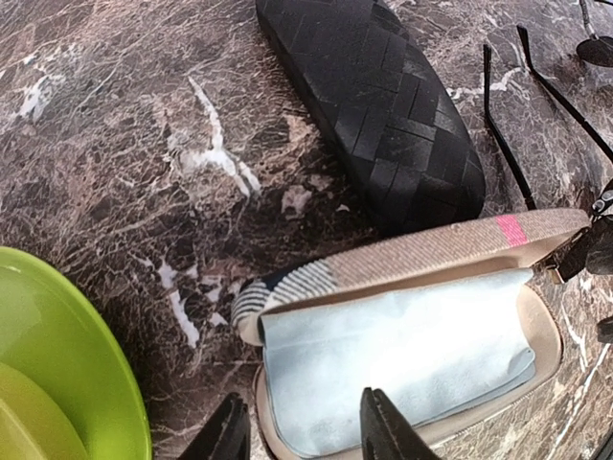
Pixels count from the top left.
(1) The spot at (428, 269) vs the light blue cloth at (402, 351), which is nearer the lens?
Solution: spot at (428, 269)
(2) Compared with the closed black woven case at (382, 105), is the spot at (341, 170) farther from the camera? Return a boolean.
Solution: True
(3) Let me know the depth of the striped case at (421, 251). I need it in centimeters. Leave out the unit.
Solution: 8.5
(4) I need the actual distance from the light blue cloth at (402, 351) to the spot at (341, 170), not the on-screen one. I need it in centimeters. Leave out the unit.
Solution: 8.8
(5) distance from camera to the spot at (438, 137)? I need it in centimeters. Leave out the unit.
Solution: 12.3
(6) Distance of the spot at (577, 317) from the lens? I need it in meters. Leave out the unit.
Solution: 0.172
